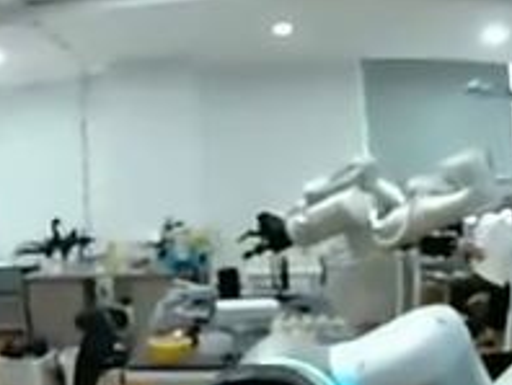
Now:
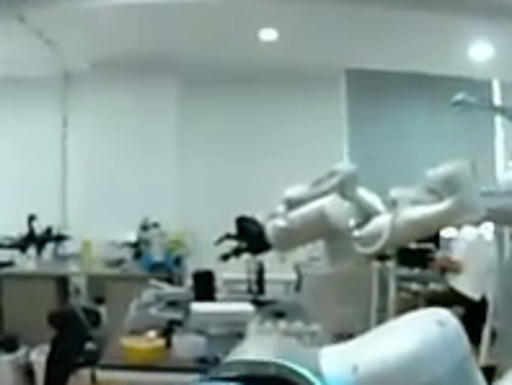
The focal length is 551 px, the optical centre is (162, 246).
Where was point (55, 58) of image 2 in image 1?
[72, 61]
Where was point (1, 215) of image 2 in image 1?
[25, 221]
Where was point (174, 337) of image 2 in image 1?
[200, 335]
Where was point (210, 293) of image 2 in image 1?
[235, 290]
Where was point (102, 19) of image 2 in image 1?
[116, 21]
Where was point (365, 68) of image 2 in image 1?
[381, 57]
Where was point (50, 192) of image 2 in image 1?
[73, 195]
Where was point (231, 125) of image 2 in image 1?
[250, 120]
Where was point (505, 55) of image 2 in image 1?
out of view
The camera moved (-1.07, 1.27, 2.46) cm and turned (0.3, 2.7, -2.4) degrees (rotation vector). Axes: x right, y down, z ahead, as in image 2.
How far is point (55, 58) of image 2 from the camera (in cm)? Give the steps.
In image 1: (72, 61)
Lens distortion: too large to triangulate
Depth ≈ 449.4 cm
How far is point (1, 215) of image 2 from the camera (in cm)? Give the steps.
In image 1: (25, 221)
Lens distortion: too large to triangulate
Depth ≈ 487.6 cm
